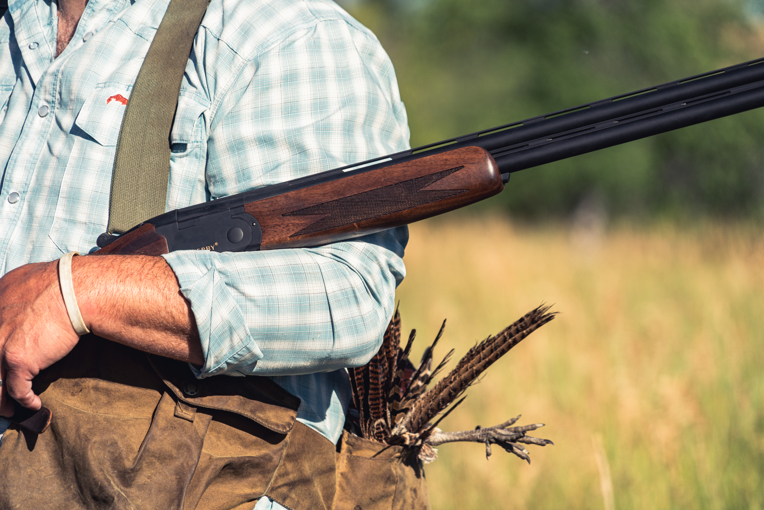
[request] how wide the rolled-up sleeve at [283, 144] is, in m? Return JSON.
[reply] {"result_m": 0.170}
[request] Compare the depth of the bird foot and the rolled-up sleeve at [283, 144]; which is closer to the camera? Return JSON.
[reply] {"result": "rolled-up sleeve"}
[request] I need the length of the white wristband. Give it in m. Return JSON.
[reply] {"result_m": 0.065}
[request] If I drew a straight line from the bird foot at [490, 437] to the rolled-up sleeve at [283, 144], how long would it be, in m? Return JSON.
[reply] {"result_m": 0.360}
